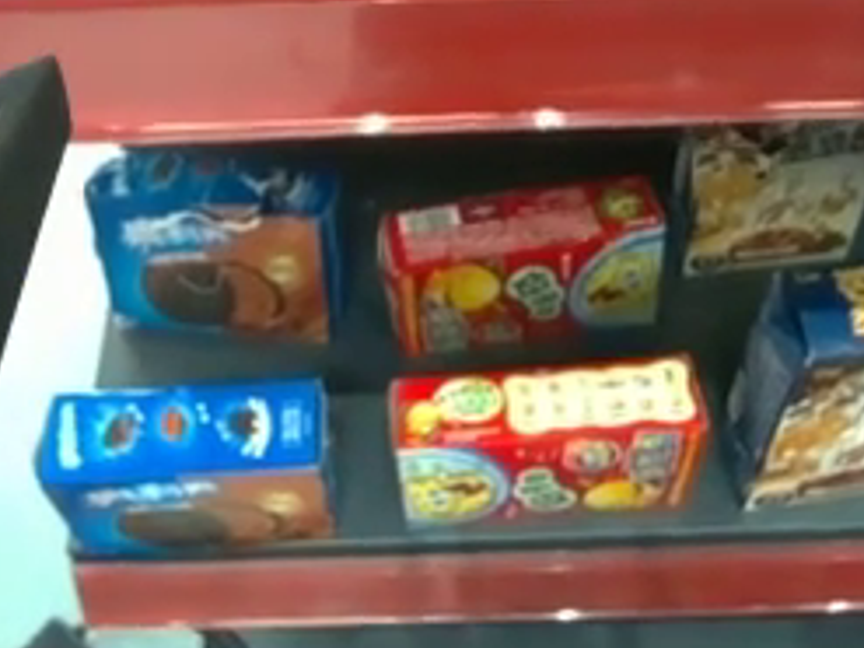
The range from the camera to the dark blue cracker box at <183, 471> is 0.505 m.
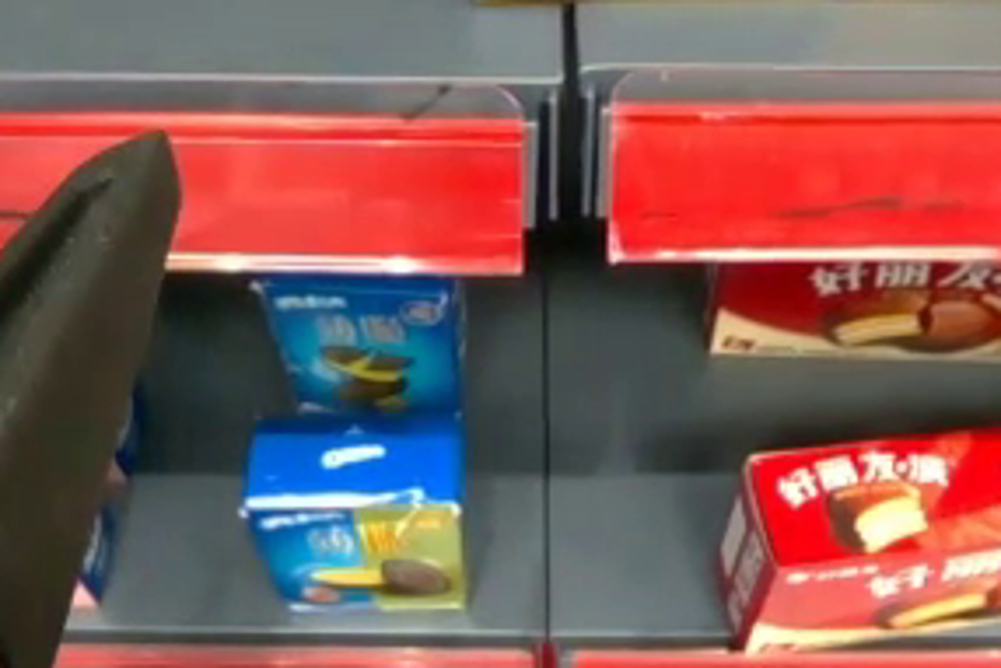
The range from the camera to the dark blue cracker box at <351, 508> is 0.507 m.
